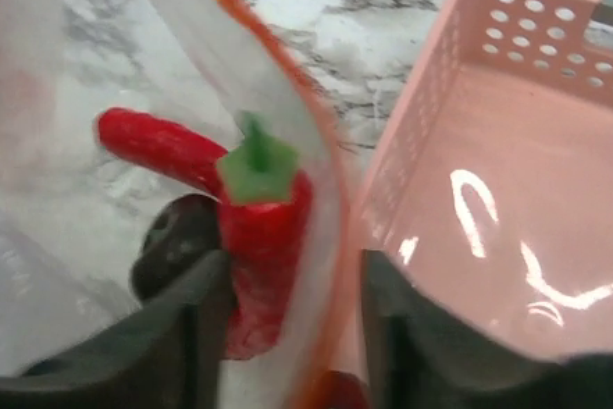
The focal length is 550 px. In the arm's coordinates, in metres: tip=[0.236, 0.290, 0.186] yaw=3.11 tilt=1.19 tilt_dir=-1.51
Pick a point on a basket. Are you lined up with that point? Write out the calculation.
Basket: pixel (531, 142)
Where the gripper would land if lowered straight down: (294, 260)
Error right in the picture ~ 0.099 m
Error up in the picture ~ 0.092 m
Picture right, in the arm's axes = (cos(yaw), sin(yaw)) = (cos(3.11), sin(3.11)) = (-1.000, 0.032)
Picture up, in the arm's axes = (-sin(yaw), cos(yaw)) = (-0.032, -1.000)
Move = error right * picture right + error up * picture up = 0.099 * (-1.000, 0.032) + 0.092 * (-0.032, -1.000) = (-0.102, -0.089) m
Goal = tip + move = (0.236, 0.290) + (-0.102, -0.089) = (0.134, 0.201) m
Distance to move = sqrt((-0.102)**2 + (-0.089)**2) = 0.135 m
Lined up (within 0.02 m)? 0.135 >= 0.02, so no
